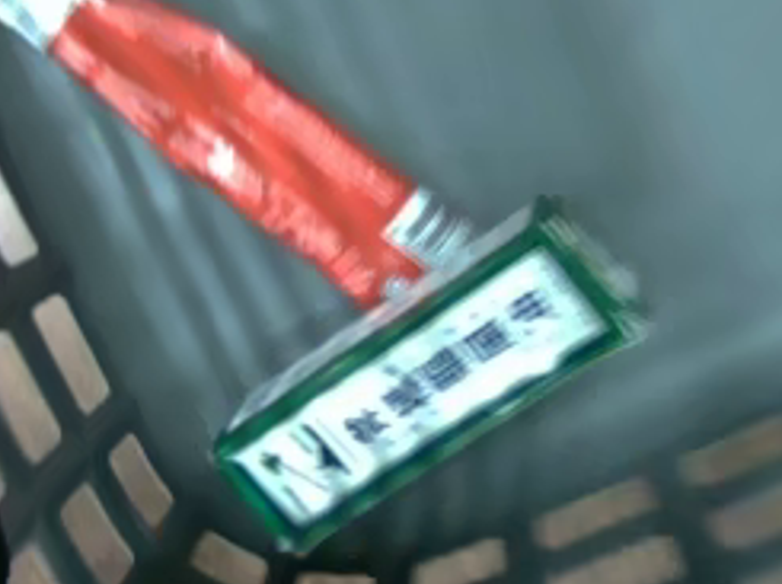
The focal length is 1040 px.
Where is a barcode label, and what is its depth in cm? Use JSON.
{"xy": [525, 320], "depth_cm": 21.8}
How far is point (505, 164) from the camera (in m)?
0.24
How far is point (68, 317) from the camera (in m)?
0.23
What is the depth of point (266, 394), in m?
0.24
